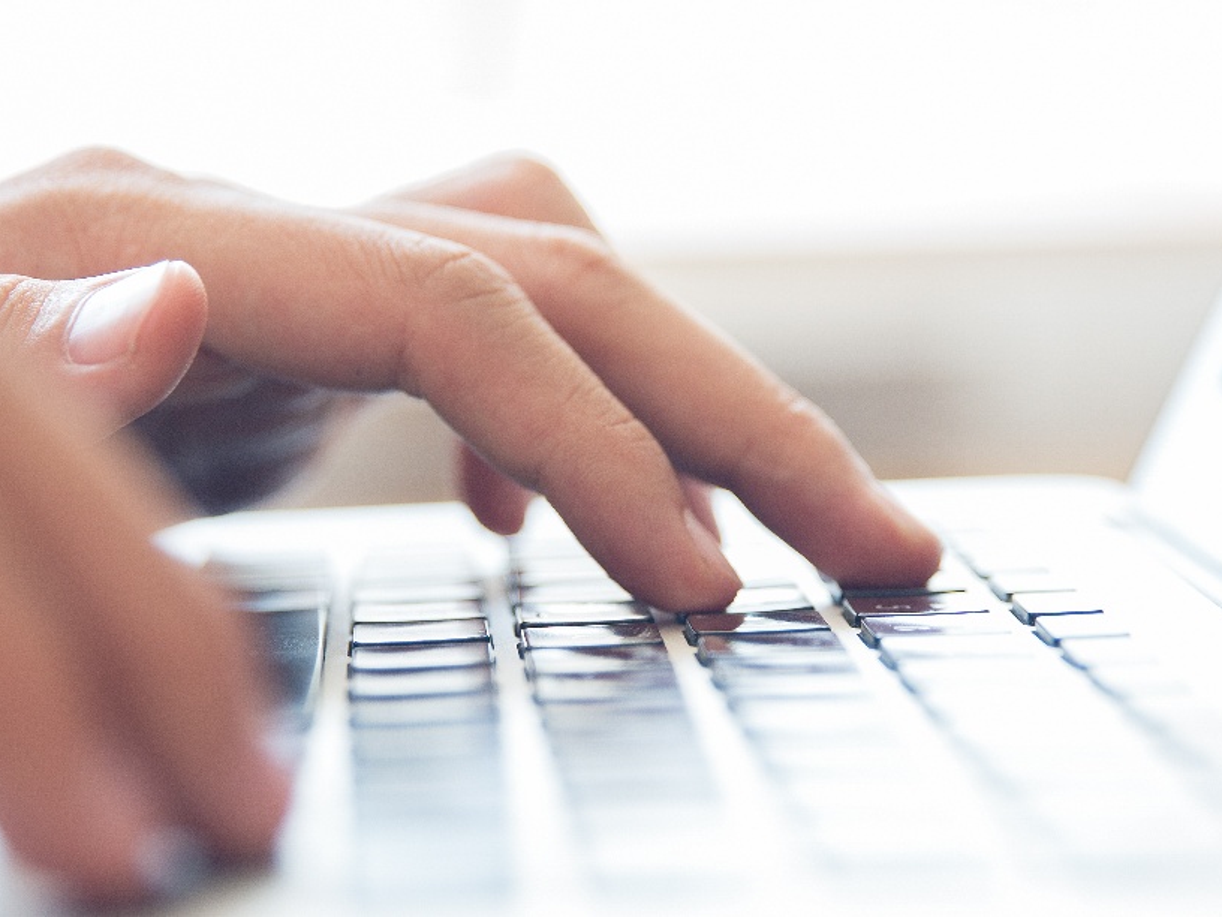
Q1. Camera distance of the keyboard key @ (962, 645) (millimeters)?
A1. I'd estimate 184 millimeters.

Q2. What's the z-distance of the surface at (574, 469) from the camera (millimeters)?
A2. It's about 215 millimeters away.

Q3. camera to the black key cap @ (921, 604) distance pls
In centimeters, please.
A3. Around 20.5 centimeters.

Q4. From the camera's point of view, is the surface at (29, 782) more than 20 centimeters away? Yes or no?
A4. no

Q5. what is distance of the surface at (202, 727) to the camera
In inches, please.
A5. It's roughly 5.3 inches from the lens.

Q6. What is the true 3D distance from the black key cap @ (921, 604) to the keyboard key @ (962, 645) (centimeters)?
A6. Straight line: 2.1 centimeters.

